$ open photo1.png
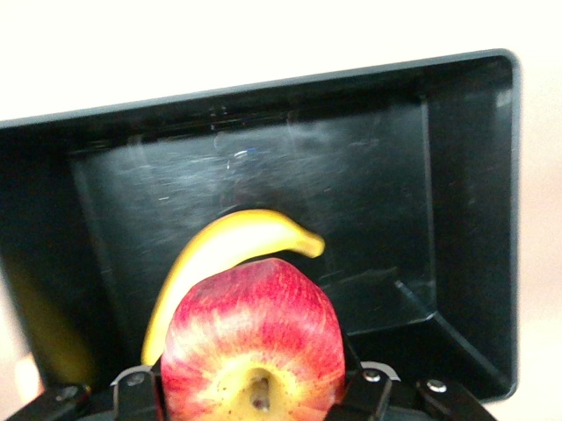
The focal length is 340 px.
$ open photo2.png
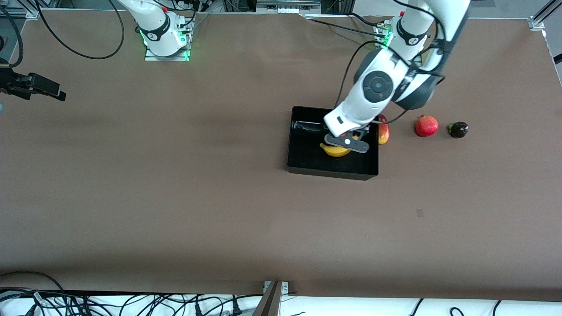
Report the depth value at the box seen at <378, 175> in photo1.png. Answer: about 302 mm
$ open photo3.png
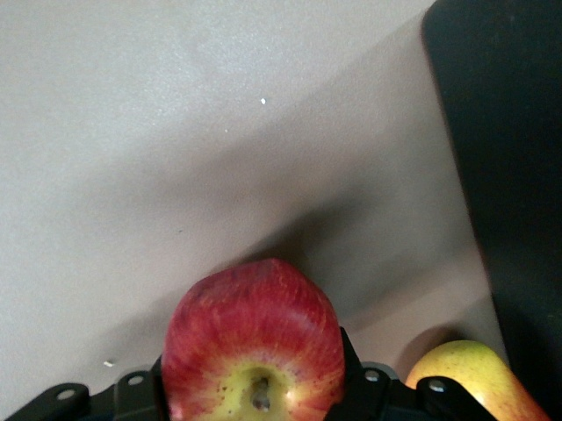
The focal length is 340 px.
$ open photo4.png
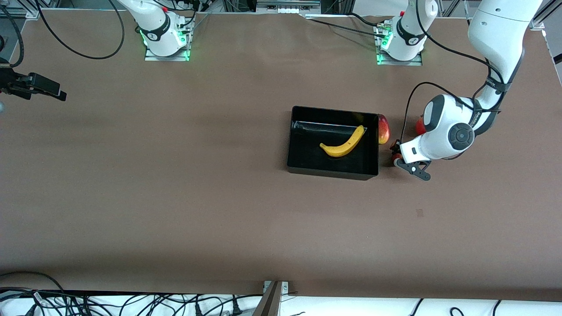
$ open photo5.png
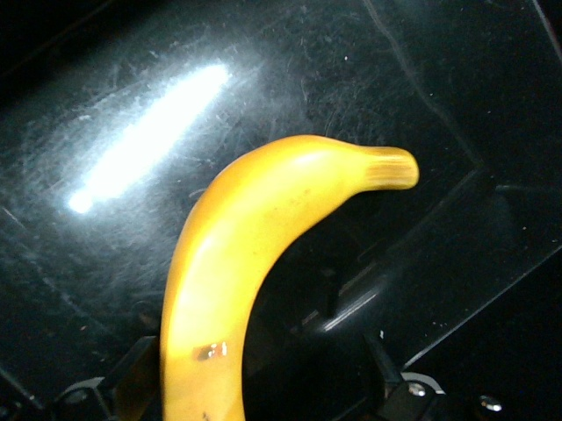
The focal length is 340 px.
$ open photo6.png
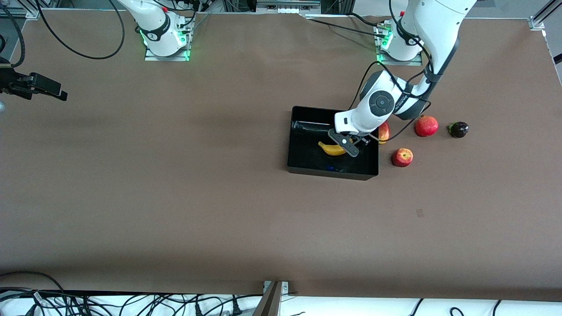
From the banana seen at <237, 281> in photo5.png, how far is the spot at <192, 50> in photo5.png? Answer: about 97 mm
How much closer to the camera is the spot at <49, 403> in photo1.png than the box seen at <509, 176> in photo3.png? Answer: 27 mm
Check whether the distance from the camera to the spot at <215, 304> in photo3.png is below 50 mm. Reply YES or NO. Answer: NO
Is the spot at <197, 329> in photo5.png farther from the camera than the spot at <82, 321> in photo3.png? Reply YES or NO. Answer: NO
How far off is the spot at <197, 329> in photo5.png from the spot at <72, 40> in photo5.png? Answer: about 124 mm
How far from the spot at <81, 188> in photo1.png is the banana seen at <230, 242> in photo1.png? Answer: about 133 mm
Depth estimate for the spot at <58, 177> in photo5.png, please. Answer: about 141 mm
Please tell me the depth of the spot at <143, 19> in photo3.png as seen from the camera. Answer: about 131 mm
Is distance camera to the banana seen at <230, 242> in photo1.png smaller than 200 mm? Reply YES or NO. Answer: NO
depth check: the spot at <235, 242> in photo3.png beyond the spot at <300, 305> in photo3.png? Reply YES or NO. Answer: YES
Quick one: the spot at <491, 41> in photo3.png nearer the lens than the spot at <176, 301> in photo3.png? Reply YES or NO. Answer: YES
